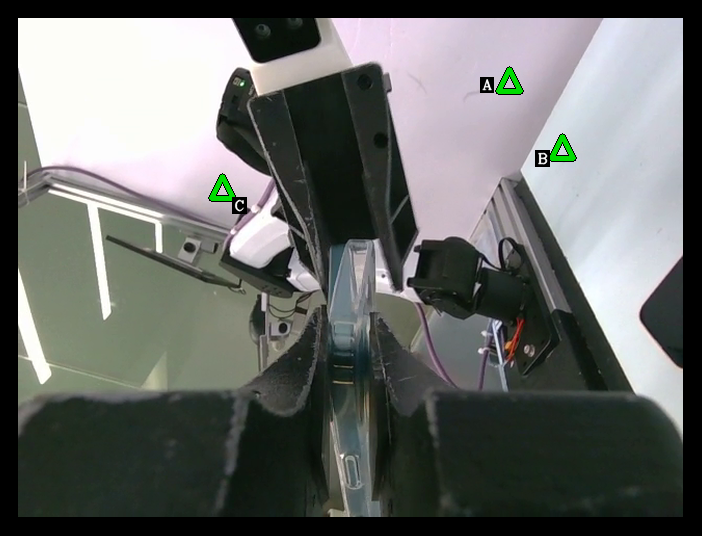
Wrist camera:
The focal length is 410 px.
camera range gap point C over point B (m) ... 0.282
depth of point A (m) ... 0.656
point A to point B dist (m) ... 0.173
